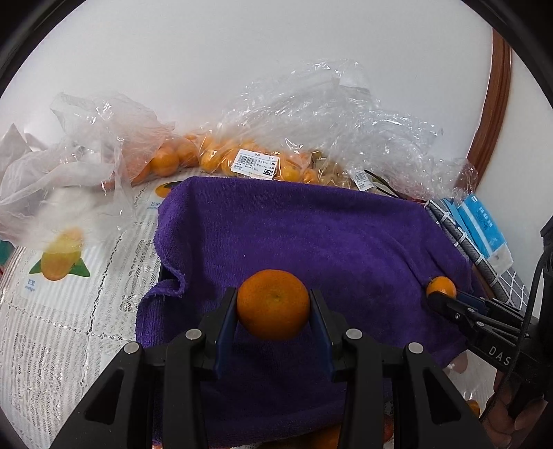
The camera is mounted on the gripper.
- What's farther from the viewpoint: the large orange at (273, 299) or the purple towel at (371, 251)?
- the purple towel
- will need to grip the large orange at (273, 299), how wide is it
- approx. 3.7 cm
